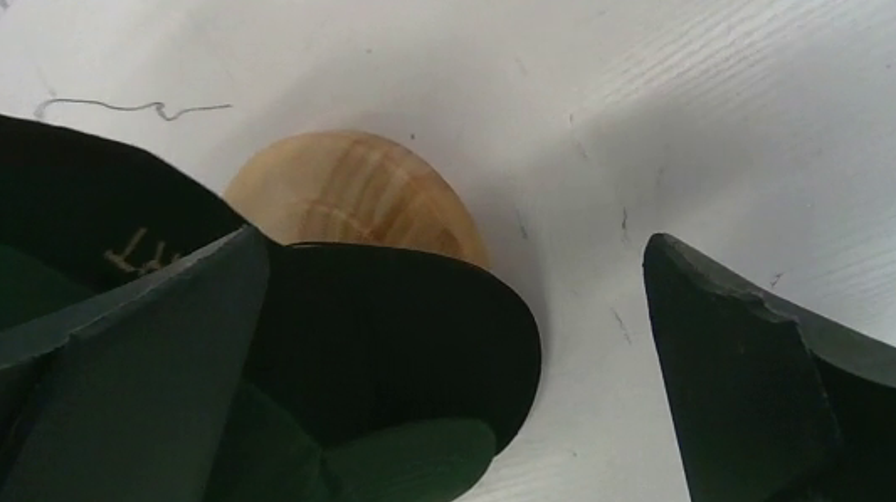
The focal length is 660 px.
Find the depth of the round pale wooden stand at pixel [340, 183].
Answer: 29.6 centimetres.
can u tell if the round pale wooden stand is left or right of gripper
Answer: Left.
